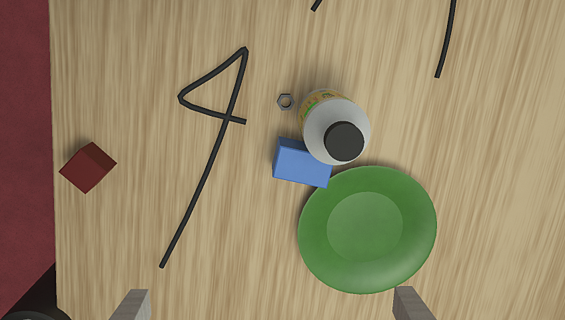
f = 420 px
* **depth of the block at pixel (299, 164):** 407 millimetres.
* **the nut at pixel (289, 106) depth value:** 428 millimetres.
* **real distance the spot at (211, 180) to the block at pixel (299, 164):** 106 millimetres.
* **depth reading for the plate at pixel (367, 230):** 474 millimetres.
